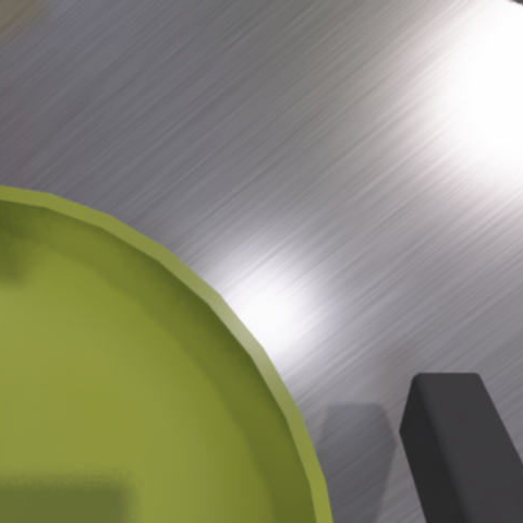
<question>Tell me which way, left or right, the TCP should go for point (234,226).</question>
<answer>To line up with point (234,226), the gripper must shift right.</answer>
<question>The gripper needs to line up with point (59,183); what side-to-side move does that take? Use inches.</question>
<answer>The lateral move that lines the hand up with point (59,183) is 1.5 inches to the left.</answer>
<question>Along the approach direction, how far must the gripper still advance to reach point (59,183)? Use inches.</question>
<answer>In the gripper's forward direction, the gap from the tips to point (59,183) measures 2.5 inches.</answer>
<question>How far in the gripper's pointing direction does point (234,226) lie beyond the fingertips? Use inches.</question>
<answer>Only counting the approach direction, point (234,226) is forward of the fingertip plane by 2.0 inches.</answer>
